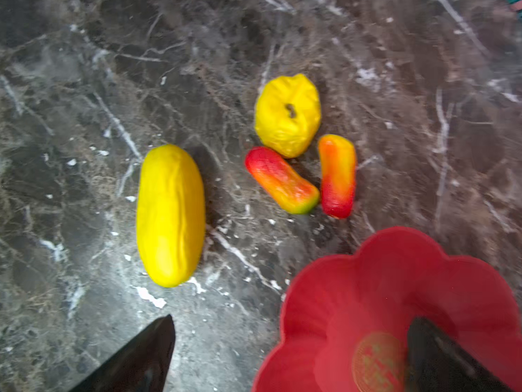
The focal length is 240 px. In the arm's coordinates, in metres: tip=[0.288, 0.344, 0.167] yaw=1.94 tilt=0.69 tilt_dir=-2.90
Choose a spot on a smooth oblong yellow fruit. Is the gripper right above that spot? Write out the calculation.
Smooth oblong yellow fruit: at (170, 215)
Where the gripper would land: (273, 279)
Error right in the image: about -0.087 m
Error up in the image: about 0.054 m
Image right, in the arm's axes = (cos(yaw), sin(yaw)) = (cos(1.94), sin(1.94)) = (-0.361, 0.933)
Image up, in the arm's axes = (-sin(yaw), cos(yaw)) = (-0.933, -0.361)
Move = error right * image right + error up * image up = -0.087 * (-0.361, 0.933) + 0.054 * (-0.933, -0.361) = (-0.019, -0.101) m
New position = tip + move = (0.288, 0.344) + (-0.019, -0.101) = (0.269, 0.243) m
Length of the move = sqrt((-0.019)^2 + (-0.101)^2) = 0.103 m
Lined up (within 0.02 m)? 0.103 >= 0.02, so no
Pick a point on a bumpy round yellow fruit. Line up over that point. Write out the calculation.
Bumpy round yellow fruit: at (287, 115)
Where the gripper would land: (273, 279)
Error right in the image: about 0.009 m
Error up in the image: about 0.134 m
Image right, in the arm's axes = (cos(yaw), sin(yaw)) = (cos(1.94), sin(1.94)) = (-0.361, 0.933)
Image up, in the arm's axes = (-sin(yaw), cos(yaw)) = (-0.933, -0.361)
Move = error right * image right + error up * image up = 0.009 * (-0.361, 0.933) + 0.134 * (-0.933, -0.361) = (-0.128, -0.040) m
New position = tip + move = (0.288, 0.344) + (-0.128, -0.040) = (0.160, 0.304) m
Length of the move = sqrt((-0.128)^2 + (-0.040)^2) = 0.134 m
Lined up to begin with (within 0.02 m)? 0.134 >= 0.02, so no
